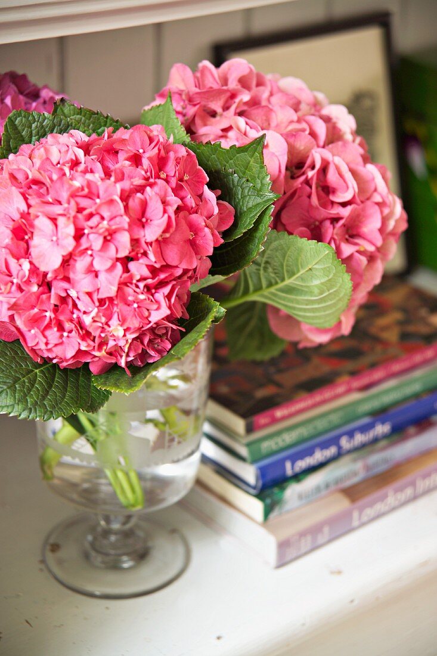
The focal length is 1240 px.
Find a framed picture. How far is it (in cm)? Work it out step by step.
Pixel: (338, 78)
Opposite edges: (295, 31), (405, 267)
Span in the image = √((405 - 295)² + (267 - 31)²) = 260 px
Physical span ≈ 18.9 cm
Distance from the camera = focal length × physical span / span in the image = 1240 × 18.9 / 260 = 90.1 cm
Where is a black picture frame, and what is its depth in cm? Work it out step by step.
Pixel: (339, 31)
Opposite edges: (296, 30), (410, 262)
Span in the image = √((410 - 296)² + (262 - 30)²) = 258 px
Physical span ≈ 18.6 cm
Distance from the camera = focal length × physical span / span in the image = 1240 × 18.6 / 258 = 89.4 cm
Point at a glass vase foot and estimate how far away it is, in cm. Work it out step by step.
Pixel: (115, 555)
Opposite edges: (43, 552), (188, 557)
Span in the image = √((188 - 43)² + (557 - 552)²) = 145 px
Physical span ≈ 8.2 cm
Distance from the camera = focal length × physical span / span in the image = 1240 × 8.2 / 145 = 70.1 cm
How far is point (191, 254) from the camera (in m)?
0.538
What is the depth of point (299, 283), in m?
0.601
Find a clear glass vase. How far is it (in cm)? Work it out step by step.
Pixel: (125, 481)
Opposite edges: (84, 594), (206, 338)
Span in the image = √((206 - 84)² + (594 - 338)²) = 284 px
Physical span ≈ 15.1 cm
Distance from the camera = focal length × physical span / span in the image = 1240 × 15.1 / 284 = 65.9 cm
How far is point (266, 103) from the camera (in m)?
0.614
